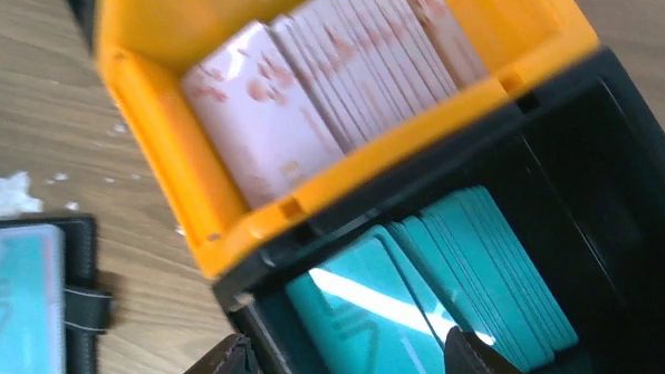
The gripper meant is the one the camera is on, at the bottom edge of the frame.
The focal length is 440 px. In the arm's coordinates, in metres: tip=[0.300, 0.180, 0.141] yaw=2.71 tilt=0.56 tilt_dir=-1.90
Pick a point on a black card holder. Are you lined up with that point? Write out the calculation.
Black card holder: at (87, 305)
Spot straight below the gripper: (365, 300)
Gap right in the image ≈ -0.142 m
Gap up in the image ≈ -0.005 m
Image right, in the arm's axes = (cos(yaw), sin(yaw)) = (cos(2.71), sin(2.71)) = (-0.908, 0.418)
Image up, in the arm's axes = (-sin(yaw), cos(yaw)) = (-0.418, -0.908)
Move = gap right × image right + gap up × image up = -0.142 × (-0.908, 0.418) + (-0.005) × (-0.418, -0.908) = (0.131, -0.055) m
Target = tip + move = (0.300, 0.180) + (0.131, -0.055) = (0.431, 0.125) m
Distance to move = √(0.131² + (-0.055)²) = 0.142 m
Lined up (within 0.02 m)? 0.142 ≥ 0.02, so no
